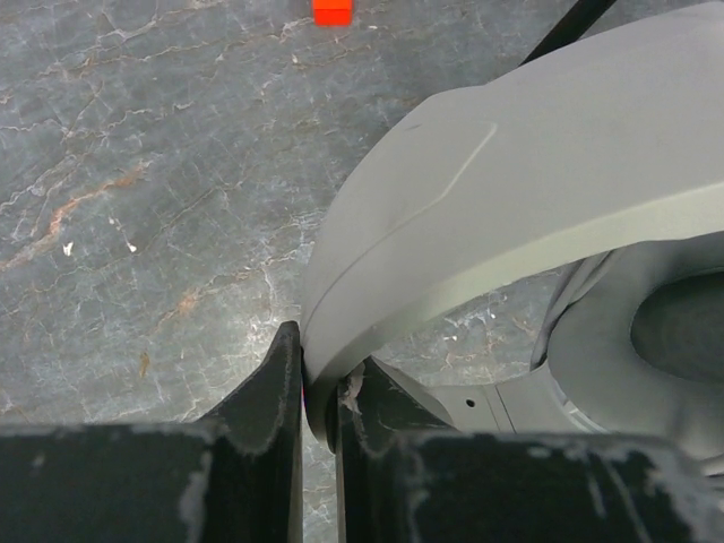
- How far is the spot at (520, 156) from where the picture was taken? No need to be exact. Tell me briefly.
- Approximately 8 cm.
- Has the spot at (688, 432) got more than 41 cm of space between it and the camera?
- nope
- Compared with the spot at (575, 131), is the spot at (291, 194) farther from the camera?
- yep
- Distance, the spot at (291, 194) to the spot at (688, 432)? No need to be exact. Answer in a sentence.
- My estimate is 26 cm.
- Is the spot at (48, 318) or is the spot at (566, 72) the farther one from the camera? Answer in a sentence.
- The spot at (48, 318) is further away.
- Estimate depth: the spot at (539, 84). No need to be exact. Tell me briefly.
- Looks like 9 cm.
